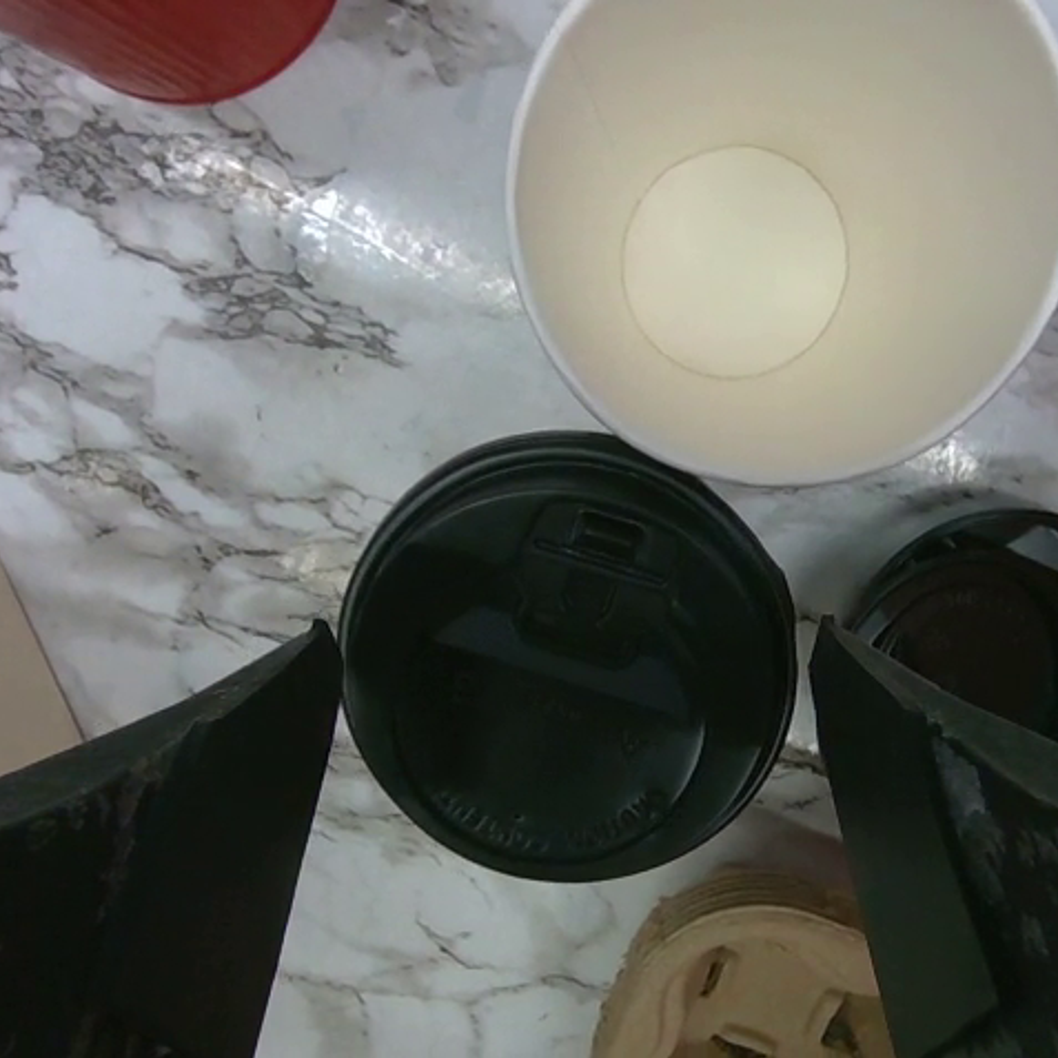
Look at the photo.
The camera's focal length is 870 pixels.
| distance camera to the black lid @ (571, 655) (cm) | 15.0 |
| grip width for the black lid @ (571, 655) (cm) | 8.1 |
